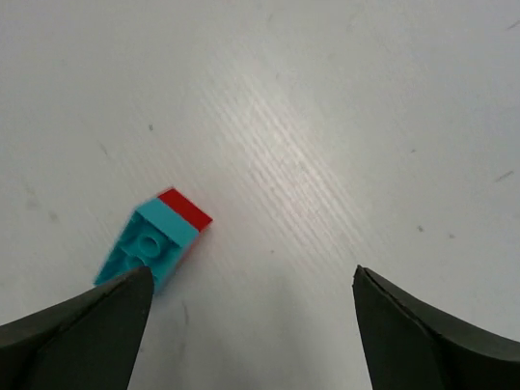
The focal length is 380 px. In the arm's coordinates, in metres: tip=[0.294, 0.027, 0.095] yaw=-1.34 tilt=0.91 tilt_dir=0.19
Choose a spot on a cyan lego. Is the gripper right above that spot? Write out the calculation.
Cyan lego: pixel (155, 238)
Going straight down, the gripper lands at: (250, 263)
Offset right in the picture ≈ -0.050 m
Offset up in the picture ≈ 0.015 m
Picture right, in the arm's axes = (cos(yaw), sin(yaw)) = (cos(-1.34), sin(-1.34)) = (0.229, -0.973)
Picture up, in the arm's axes = (-sin(yaw), cos(yaw)) = (0.973, 0.229)
Move = offset right × picture right + offset up × picture up = -0.050 × (0.229, -0.973) + 0.015 × (0.973, 0.229) = (0.003, 0.052) m
New position = tip + move = (0.294, 0.027) + (0.003, 0.052) = (0.297, 0.079) m
Length of the move = √(0.003² + 0.052²) = 0.052 m
Lined up (within 0.02 m)? 0.052 ≥ 0.02, so no
